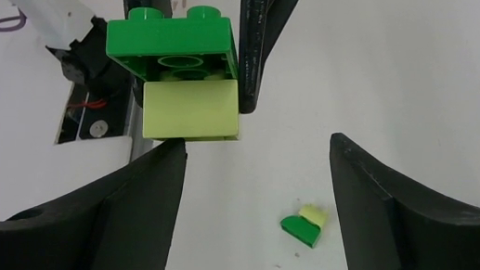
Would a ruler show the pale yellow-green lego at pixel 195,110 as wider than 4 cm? no
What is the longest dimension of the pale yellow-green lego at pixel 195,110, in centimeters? 3.2 cm
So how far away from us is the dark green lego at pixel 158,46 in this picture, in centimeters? 9.6 cm
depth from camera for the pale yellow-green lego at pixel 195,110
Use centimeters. 12.2 cm
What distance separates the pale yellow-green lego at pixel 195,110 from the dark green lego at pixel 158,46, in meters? 0.032 m
